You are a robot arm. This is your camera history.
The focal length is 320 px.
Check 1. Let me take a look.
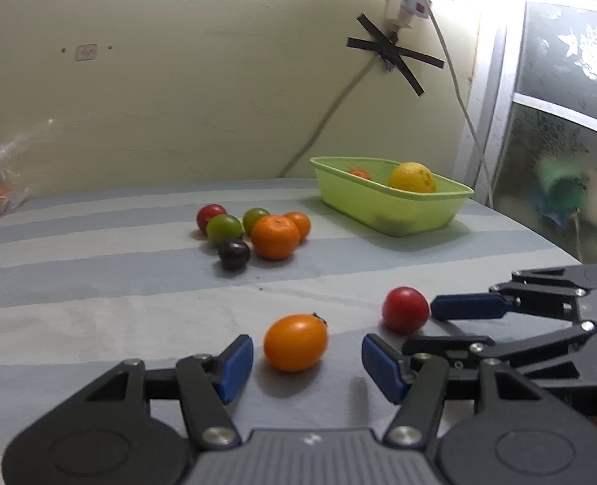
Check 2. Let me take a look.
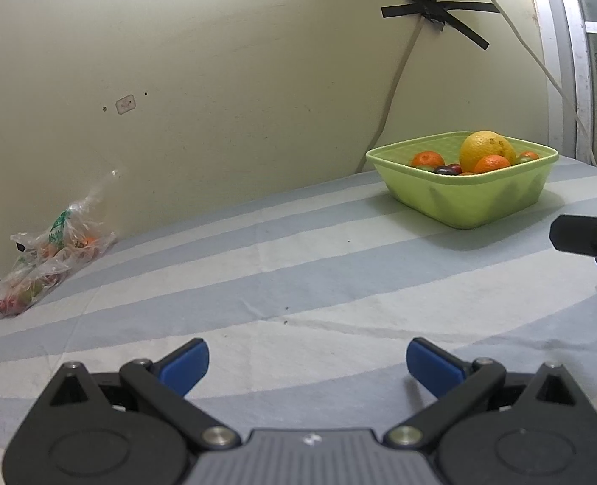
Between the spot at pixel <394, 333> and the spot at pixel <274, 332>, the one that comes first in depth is the spot at pixel <394, 333>.
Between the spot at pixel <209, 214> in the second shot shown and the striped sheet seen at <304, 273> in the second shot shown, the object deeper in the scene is the spot at pixel <209, 214> in the second shot shown.
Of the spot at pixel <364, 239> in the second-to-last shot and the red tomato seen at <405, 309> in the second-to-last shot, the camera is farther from the spot at pixel <364, 239> in the second-to-last shot.
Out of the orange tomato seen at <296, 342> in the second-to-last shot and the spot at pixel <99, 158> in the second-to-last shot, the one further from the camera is the spot at pixel <99, 158> in the second-to-last shot.
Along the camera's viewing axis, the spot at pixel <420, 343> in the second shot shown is 12.4 centimeters out.
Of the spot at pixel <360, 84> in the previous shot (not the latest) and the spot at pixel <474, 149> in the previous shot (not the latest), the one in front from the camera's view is the spot at pixel <360, 84> in the previous shot (not the latest).
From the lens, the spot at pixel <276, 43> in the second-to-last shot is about 43.5 centimeters away.
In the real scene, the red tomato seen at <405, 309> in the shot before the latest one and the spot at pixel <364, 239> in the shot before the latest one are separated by 14.4 centimeters, point to point.
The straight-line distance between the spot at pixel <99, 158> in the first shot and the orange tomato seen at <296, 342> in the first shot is 44.0 centimeters.
